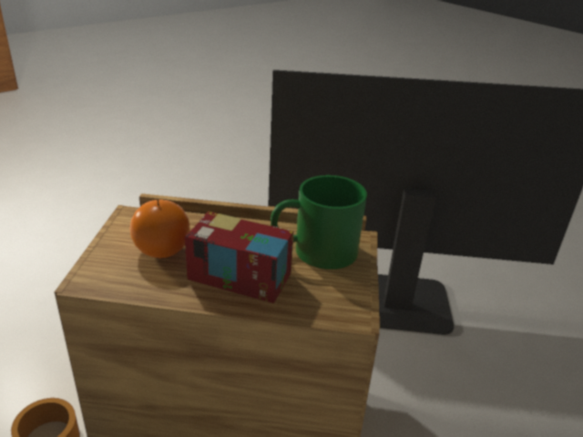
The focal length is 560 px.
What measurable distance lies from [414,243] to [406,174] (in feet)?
0.456

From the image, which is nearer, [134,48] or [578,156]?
[578,156]

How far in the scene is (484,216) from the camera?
1.066 meters

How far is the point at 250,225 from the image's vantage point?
0.688m

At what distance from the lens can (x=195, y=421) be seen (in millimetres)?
752

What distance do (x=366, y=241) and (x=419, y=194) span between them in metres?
0.282

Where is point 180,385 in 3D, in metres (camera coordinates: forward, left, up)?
(0.717, 0.144, -0.217)

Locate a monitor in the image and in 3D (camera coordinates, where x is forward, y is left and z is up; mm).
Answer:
[439,169], at (1022, -266, 88)

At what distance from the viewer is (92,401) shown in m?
0.758

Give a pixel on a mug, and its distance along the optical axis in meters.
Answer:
(325, 225), 0.694 meters

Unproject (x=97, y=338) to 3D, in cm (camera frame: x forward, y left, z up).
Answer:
(68.9, 24.5, -15.1)

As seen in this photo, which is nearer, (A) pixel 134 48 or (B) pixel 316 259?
(B) pixel 316 259

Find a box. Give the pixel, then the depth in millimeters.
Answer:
(240, 256), 646 millimeters

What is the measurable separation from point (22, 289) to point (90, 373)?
0.538 m

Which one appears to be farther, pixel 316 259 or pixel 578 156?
pixel 578 156

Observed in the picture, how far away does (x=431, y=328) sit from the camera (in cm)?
112.5

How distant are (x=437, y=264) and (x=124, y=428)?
818 mm

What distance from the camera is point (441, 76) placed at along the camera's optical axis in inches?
99.90

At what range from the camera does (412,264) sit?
1105 millimetres

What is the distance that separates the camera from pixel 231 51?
2740 mm
